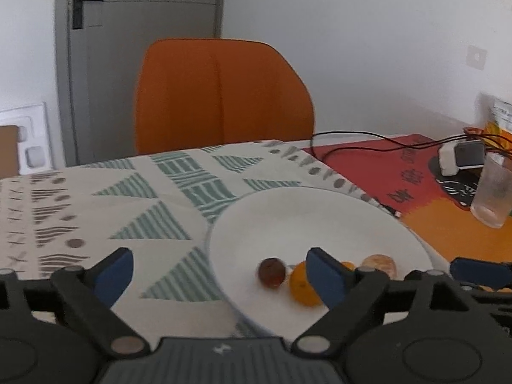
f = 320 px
Does the dark plum surpass 5 centimeters in width?
no
